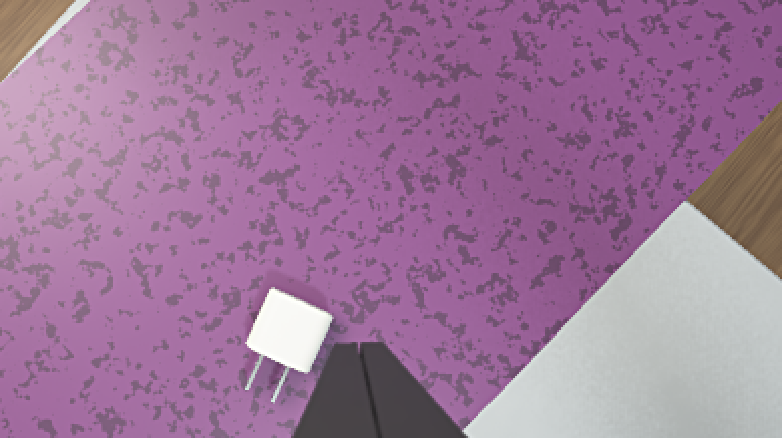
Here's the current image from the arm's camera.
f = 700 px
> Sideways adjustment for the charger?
Left by 0.014m.
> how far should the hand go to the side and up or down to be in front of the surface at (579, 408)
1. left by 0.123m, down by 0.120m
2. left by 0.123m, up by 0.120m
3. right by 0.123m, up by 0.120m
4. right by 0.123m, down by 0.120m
4
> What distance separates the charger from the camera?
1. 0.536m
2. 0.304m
2
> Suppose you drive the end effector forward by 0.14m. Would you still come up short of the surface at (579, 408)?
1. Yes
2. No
1
